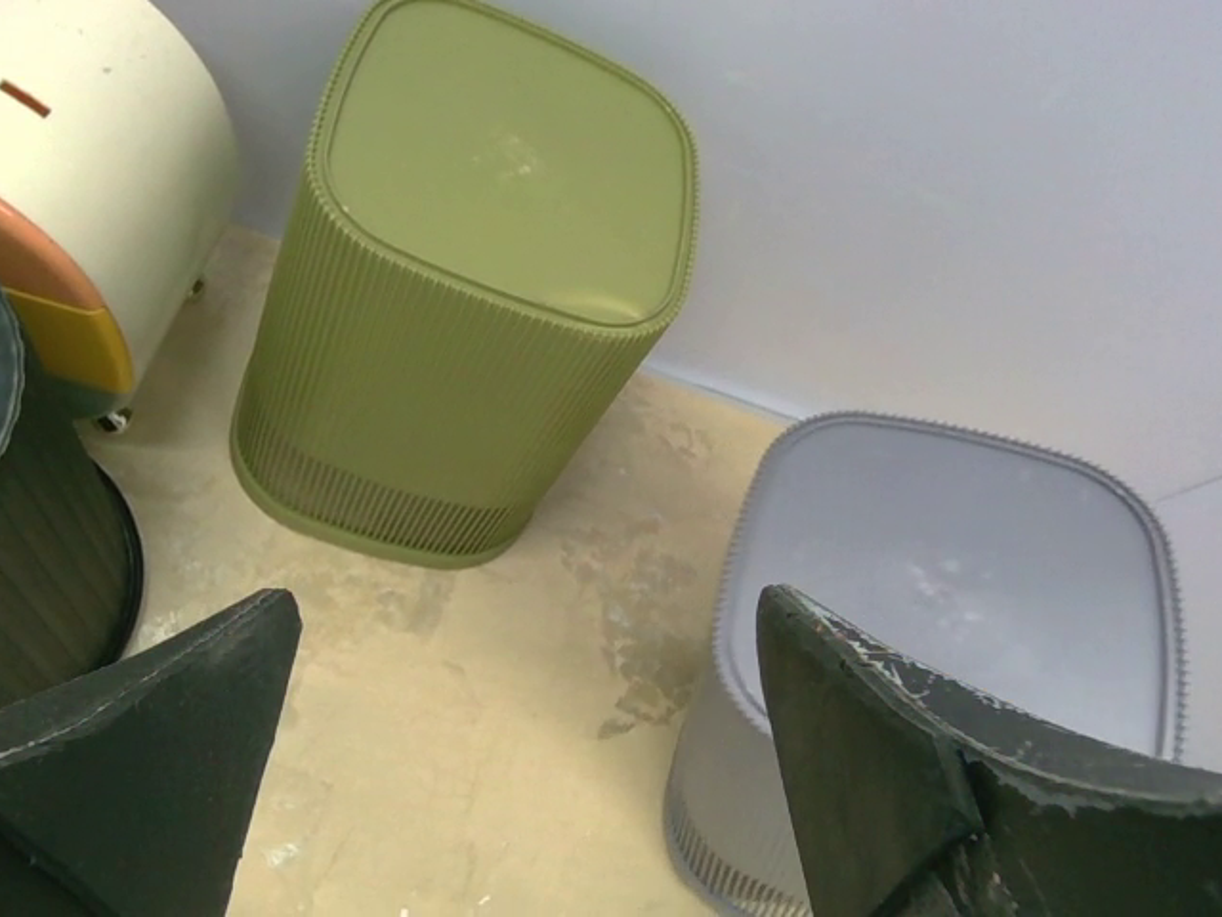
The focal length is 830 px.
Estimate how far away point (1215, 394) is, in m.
0.745
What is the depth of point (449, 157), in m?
0.402
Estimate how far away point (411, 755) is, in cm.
57.3
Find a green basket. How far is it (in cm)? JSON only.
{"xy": [478, 291], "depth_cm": 37.7}
